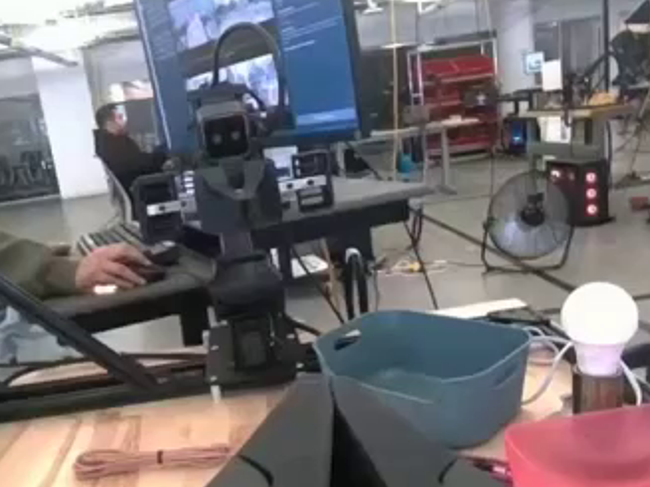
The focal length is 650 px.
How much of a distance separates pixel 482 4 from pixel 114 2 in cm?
289.1

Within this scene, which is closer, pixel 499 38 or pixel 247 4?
pixel 247 4

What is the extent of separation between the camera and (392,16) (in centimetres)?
524.7

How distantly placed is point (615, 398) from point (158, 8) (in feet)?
3.823

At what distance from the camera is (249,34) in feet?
3.818

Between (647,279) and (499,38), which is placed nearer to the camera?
(647,279)

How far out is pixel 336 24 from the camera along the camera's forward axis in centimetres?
102.6

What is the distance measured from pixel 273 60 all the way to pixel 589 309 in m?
0.735

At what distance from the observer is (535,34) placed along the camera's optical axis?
5618 mm

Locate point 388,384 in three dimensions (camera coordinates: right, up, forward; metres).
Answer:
(0.072, -0.163, 0.745)

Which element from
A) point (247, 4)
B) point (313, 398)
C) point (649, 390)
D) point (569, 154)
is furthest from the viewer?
point (569, 154)

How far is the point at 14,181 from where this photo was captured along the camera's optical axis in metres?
4.594

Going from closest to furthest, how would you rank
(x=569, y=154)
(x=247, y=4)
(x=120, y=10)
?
(x=247, y=4), (x=120, y=10), (x=569, y=154)

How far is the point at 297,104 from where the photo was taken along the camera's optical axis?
1128 mm

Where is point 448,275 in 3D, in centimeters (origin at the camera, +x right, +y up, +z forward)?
(78.0, -21.1, 424.8)

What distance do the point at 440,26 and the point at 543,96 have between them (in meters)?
1.067

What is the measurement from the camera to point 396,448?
77 mm

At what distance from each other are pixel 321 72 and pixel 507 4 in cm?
497.1

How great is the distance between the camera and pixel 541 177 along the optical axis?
4.340 metres

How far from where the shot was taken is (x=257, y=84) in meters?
1.179

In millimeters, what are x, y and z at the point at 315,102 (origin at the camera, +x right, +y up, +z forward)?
(-19, 232, 1097)

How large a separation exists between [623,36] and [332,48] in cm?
510.4

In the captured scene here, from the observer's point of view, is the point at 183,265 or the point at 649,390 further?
the point at 183,265
